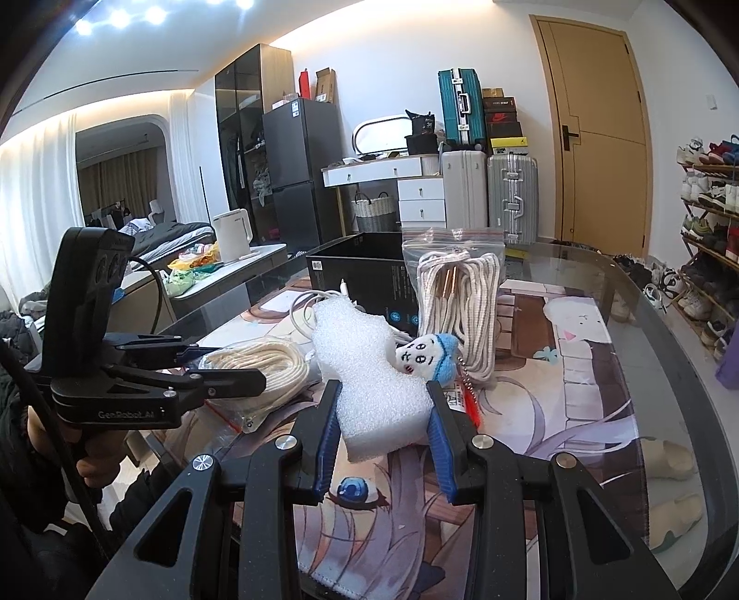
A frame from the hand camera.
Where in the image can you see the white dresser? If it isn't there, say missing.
(402, 184)
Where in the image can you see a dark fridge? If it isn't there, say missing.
(295, 170)
